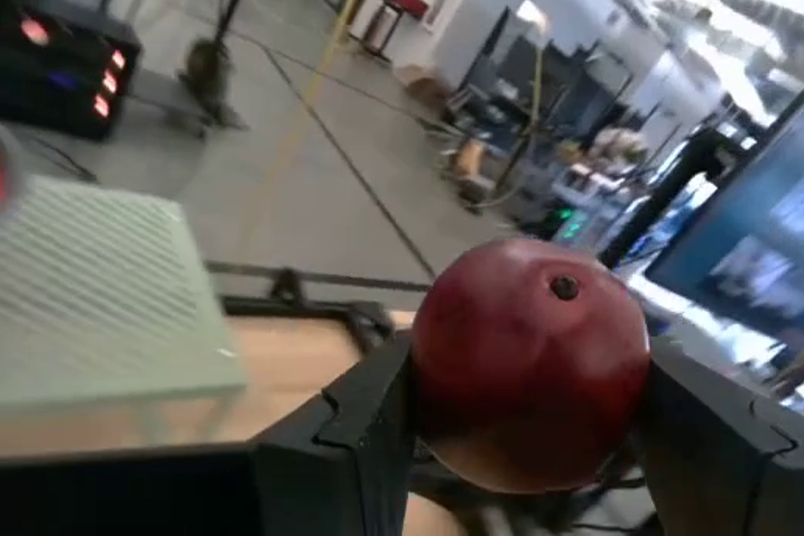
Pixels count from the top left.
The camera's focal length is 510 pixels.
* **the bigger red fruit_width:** 4.0 centimeters
